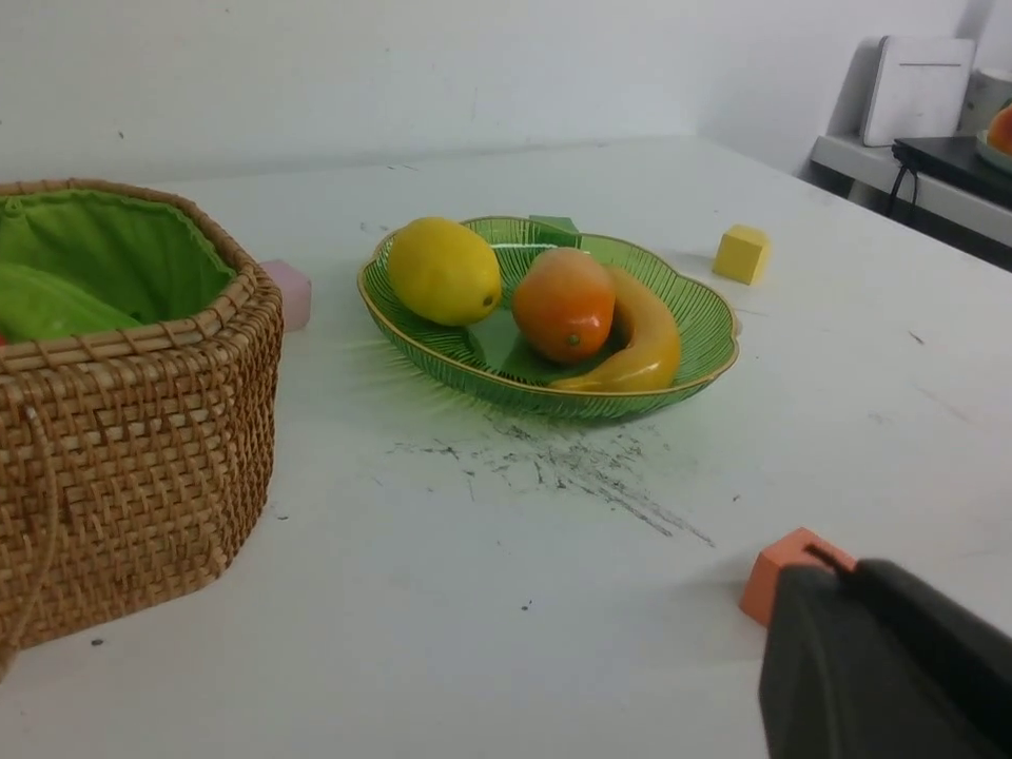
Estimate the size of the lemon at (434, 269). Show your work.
Real size ≈ 7.5 cm
Edge pixels: (389, 254), (501, 291)
Size in the image = √((501 − 389)² + (291 − 254)²) = 118 px
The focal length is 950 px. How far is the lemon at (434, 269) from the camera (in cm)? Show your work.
Depth = focal length × real size / size in the image = 950 × 7.5 / 118 = 60.4 cm
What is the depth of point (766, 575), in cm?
42.5
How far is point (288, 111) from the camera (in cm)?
84.0
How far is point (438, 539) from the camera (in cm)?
44.7
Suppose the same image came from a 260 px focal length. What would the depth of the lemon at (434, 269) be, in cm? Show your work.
Depth = focal length × real size / size in the image = 260 × 7.5 / 118 = 16.5 cm
